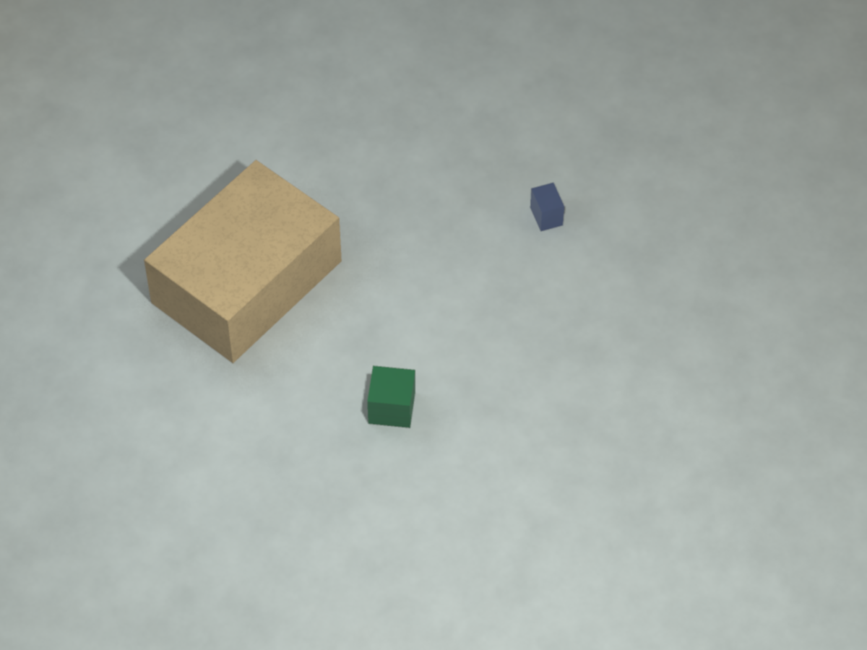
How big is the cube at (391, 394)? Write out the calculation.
Real size ≈ 7.1 cm
Endpoints: (388, 425), (394, 367)
Apparent size = sqrt((394 - 388)^2 + (425 - 367)^2) = 58 px
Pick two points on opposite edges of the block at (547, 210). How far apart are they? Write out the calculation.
Real size ≈ 5.5 cm
Endpoints: (541, 186), (552, 227)
Apparent size = sqrt((552 - 541)^2 + (227 - 186)^2) = 42 px
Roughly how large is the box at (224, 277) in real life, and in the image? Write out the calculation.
Real size ≈ 22.3 cm
Endpoints: (177, 322), (309, 197)
Apparent size = sqrt((309 - 177)^2 + (322 - 197)^2) = 182 px
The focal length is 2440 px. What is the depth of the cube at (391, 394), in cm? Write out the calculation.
Distance from the camera = focal length * real size / apparent size = 2440 * 7.1 / 58 = 298.7 cm
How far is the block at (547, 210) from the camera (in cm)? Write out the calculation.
Distance from the camera = focal length * real size / apparent size = 2440 * 5.5 / 42 = 319.5 cm
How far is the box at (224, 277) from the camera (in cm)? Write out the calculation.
Distance from the camera = focal length * real size / apparent size = 2440 * 22.3 / 182 = 299.0 cm
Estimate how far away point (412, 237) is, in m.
3.08
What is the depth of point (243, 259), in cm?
294.5
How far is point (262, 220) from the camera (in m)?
2.98
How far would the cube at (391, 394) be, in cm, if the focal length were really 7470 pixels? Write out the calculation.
Distance from the camera = focal length * real size / apparent size = 7470 * 7.1 / 58 = 914.4 cm
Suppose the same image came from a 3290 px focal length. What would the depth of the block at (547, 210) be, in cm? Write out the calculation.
Distance from the camera = focal length * real size / apparent size = 3290 * 5.5 / 42 = 430.8 cm
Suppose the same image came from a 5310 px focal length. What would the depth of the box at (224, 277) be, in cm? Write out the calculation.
Distance from the camera = focal length * real size / apparent size = 5310 * 22.3 / 182 = 650.6 cm
